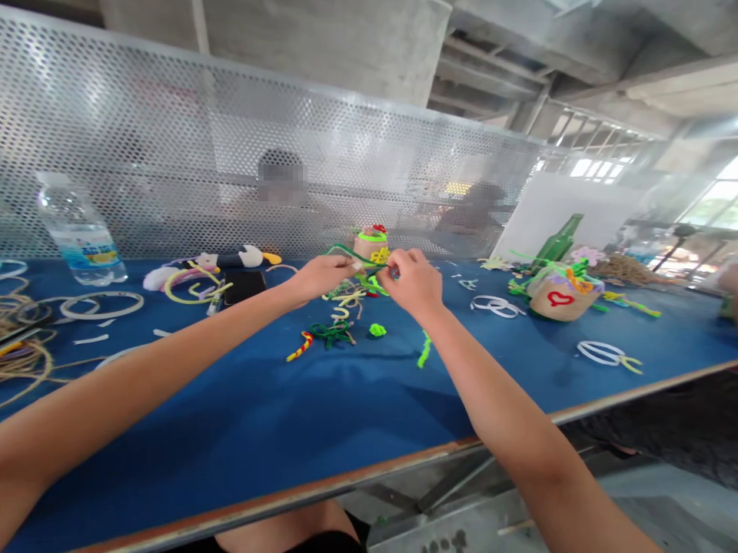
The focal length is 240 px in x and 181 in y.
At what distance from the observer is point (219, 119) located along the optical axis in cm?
332.1

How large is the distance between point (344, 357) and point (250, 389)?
12.2 cm

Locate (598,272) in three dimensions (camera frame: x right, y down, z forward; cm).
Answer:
(91.1, -2.0, 99.4)

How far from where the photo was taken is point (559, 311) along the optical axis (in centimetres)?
50.2

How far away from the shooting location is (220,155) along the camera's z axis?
12.618ft

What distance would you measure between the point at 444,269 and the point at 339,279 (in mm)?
588

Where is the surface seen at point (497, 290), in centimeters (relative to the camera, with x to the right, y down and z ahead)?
(34.7, 5.0, 66.9)

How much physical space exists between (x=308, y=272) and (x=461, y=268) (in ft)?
2.233

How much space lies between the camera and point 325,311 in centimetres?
44.2

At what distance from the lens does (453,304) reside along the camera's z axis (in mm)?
542

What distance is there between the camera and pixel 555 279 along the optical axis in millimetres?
512

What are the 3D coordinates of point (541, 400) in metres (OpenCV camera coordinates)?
(0.218, 0.209, 0.310)

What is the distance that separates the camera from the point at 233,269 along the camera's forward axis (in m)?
0.601

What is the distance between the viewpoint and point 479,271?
833 millimetres

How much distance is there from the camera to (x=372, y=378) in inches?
11.99
